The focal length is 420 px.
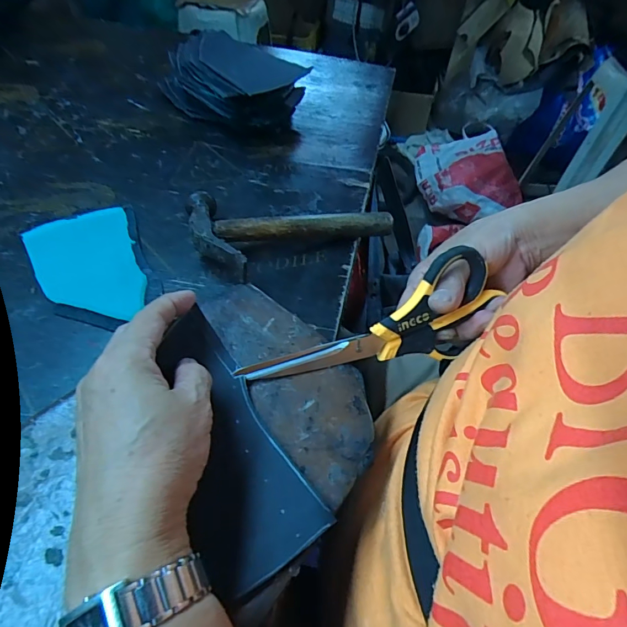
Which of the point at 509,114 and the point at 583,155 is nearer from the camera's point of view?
the point at 583,155

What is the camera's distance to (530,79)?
5.377ft

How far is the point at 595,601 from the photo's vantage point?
0.108 meters

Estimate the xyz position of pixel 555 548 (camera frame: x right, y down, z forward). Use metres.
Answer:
(0.070, 0.068, 0.121)

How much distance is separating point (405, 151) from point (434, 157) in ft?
0.712

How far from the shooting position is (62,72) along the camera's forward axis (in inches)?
23.08

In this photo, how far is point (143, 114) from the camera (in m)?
0.521

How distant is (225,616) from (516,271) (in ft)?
0.969

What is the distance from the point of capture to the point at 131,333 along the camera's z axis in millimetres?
223

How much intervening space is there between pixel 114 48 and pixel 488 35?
1556 millimetres

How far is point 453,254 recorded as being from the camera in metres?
0.286

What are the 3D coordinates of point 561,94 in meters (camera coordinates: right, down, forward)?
(0.933, -0.823, 1.565)

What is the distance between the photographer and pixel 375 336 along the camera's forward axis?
0.947 ft

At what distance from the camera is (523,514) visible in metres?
0.135

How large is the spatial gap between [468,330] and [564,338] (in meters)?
0.139

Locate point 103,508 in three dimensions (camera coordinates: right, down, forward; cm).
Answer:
(-8.5, 7.9, 16.9)

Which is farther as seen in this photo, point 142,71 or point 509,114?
point 509,114

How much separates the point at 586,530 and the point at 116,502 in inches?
6.52

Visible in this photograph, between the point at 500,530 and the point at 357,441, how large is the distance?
121 mm

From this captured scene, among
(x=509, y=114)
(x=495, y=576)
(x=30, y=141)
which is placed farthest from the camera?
(x=509, y=114)

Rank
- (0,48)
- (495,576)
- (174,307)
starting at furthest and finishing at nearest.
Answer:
(0,48), (174,307), (495,576)

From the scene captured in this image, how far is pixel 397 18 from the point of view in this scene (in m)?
1.228

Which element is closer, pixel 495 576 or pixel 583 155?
pixel 495 576
